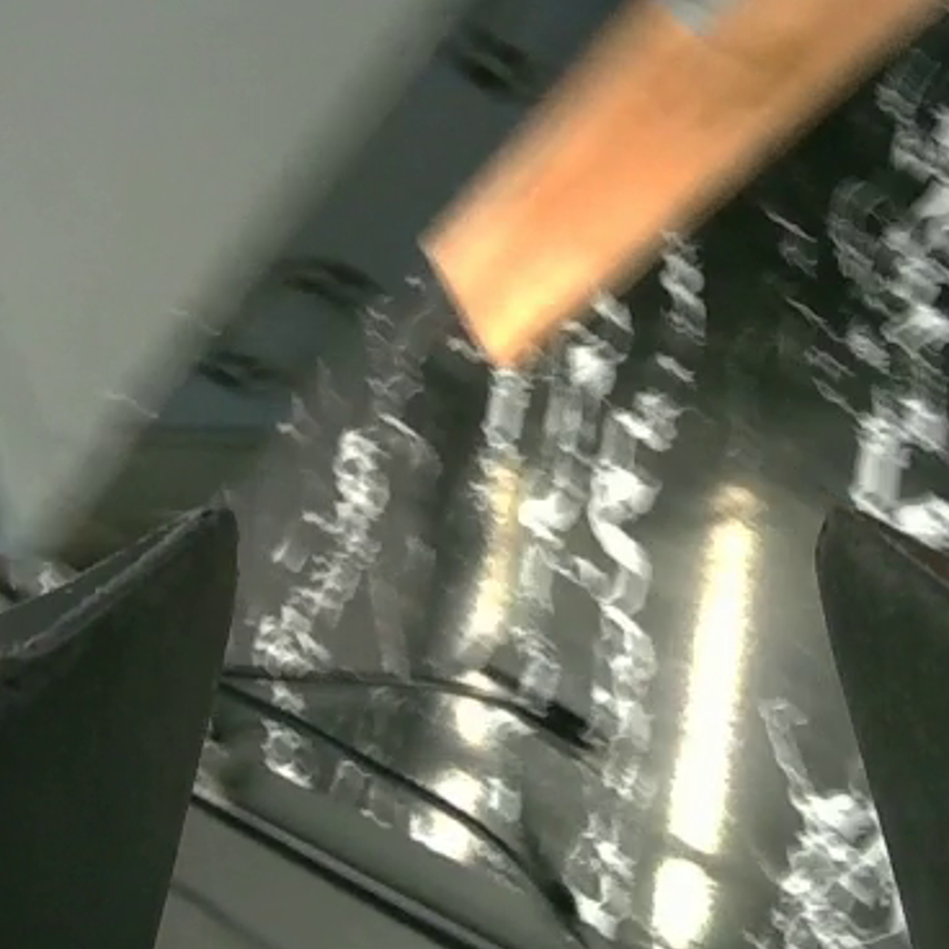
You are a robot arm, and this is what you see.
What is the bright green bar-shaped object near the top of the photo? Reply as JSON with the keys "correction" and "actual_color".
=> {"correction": "The bar-shaped object near the top is not green.", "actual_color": "orange"}
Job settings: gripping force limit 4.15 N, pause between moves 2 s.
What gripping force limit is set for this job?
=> The gripping force limit is set to 4.15 N.
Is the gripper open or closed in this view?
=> The gripper is open, with a wide gap between its two dark fingers.
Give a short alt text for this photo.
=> Blurry wrist-camera view over a shiny surface
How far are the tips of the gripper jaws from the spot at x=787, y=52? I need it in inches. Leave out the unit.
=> 13.6
